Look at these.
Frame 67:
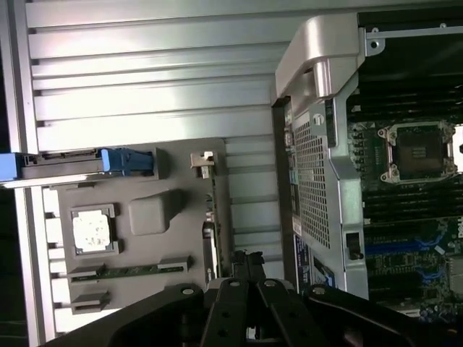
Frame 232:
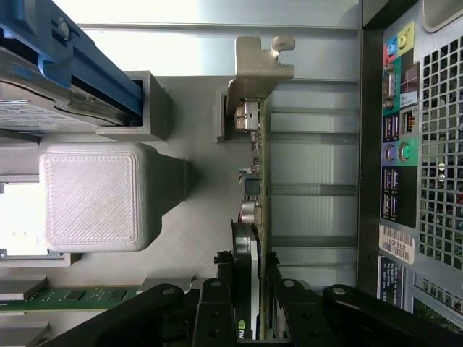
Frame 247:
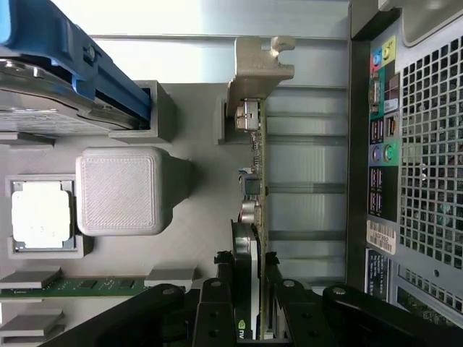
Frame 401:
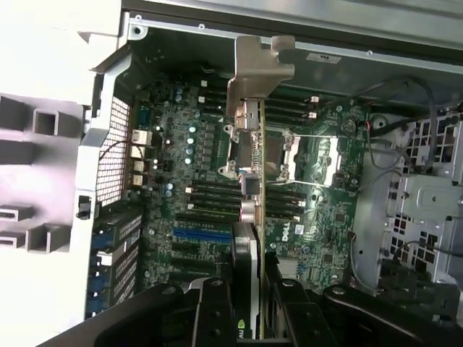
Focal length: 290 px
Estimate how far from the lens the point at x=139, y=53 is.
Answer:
The depth is 25.5 centimetres.
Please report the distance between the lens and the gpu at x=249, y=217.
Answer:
Looks like 15.3 centimetres.
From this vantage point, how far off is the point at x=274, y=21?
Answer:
Estimated at 22.5 centimetres.
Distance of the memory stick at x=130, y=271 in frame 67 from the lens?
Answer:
The camera is 35.2 centimetres from the memory stick at x=130, y=271 in frame 67.
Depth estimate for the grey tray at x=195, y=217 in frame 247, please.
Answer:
Roughly 23.3 centimetres from the viewpoint.
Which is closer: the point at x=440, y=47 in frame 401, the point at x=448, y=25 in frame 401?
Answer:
That would be the point at x=440, y=47 in frame 401.
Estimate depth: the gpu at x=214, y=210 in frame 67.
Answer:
Looks like 29.0 centimetres.
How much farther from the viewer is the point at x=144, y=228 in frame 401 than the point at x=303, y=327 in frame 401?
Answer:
Roughly 30.3 centimetres.
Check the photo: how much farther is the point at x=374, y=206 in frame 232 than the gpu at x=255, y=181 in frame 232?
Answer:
The point at x=374, y=206 in frame 232 is farther by 5.8 centimetres.
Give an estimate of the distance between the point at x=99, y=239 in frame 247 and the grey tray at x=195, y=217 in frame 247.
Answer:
My estimate is 8.2 centimetres.
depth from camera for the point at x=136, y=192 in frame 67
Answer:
It's 36.8 centimetres away.
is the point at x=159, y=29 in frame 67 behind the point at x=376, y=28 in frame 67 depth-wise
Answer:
yes
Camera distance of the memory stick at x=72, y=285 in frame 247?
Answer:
That's 21.9 centimetres.
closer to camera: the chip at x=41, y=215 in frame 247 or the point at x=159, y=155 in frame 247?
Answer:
The point at x=159, y=155 in frame 247, by the look of it.
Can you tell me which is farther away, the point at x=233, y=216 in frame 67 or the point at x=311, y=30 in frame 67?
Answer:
The point at x=233, y=216 in frame 67 is more distant.
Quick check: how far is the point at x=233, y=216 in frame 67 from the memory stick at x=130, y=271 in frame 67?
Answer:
The distance is about 14.6 centimetres.
